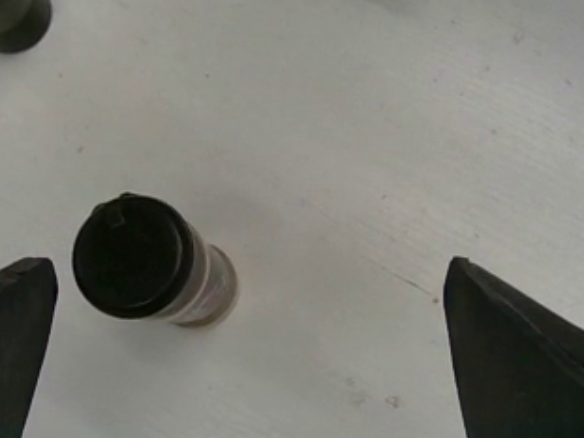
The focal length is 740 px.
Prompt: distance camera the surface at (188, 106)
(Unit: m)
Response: 0.359 meters.

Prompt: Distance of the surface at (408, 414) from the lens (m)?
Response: 0.324 meters or so.

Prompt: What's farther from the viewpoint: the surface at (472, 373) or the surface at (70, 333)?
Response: The surface at (70, 333) is further.

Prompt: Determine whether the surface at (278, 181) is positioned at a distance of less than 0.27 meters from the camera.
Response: nope

